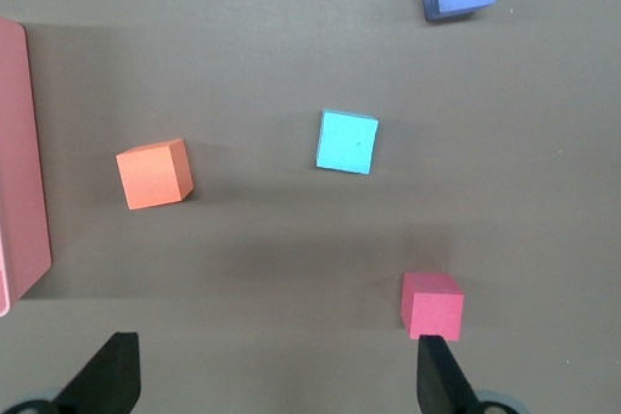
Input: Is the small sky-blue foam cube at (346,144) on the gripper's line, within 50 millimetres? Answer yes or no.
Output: no
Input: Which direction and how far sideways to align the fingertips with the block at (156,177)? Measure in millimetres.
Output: left by 157 millimetres
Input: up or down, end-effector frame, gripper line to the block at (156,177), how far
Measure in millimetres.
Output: up by 21 millimetres
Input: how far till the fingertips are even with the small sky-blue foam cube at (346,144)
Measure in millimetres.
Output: 350 millimetres
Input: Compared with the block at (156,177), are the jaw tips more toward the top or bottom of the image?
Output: bottom
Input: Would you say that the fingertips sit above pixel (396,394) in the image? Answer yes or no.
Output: yes
